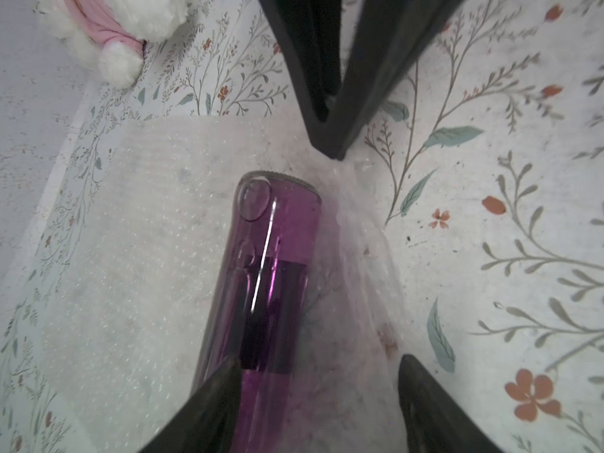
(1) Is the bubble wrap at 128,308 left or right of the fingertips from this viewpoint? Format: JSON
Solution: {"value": "left"}
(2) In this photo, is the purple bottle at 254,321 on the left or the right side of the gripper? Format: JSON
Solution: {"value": "left"}
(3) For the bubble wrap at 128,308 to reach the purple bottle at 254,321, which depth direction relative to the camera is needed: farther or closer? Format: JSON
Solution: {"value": "closer"}
